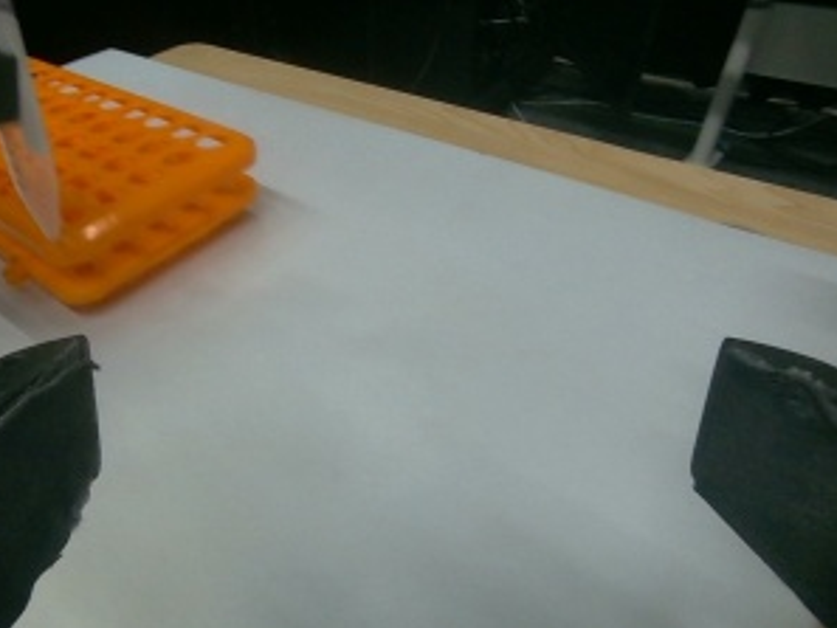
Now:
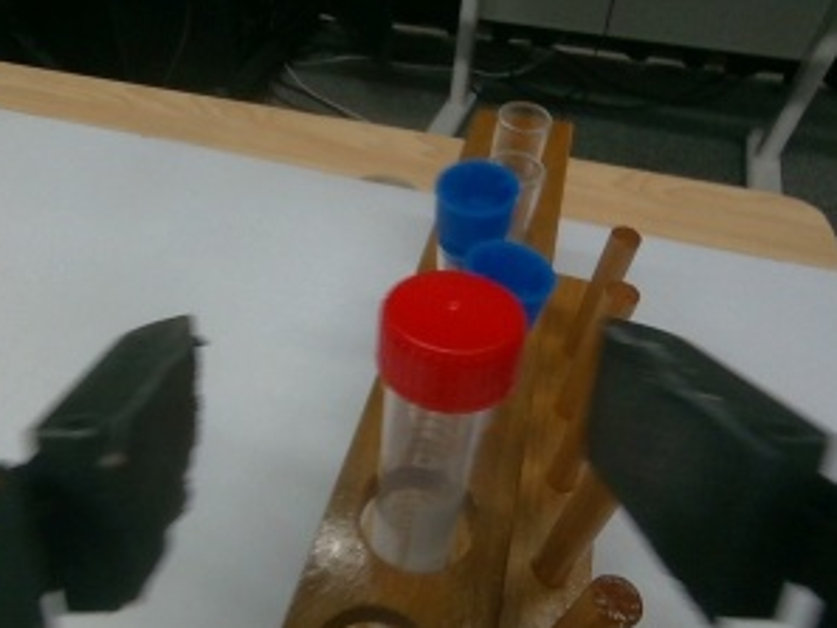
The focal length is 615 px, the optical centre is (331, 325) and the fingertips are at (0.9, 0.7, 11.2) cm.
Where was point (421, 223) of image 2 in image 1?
[811, 283]
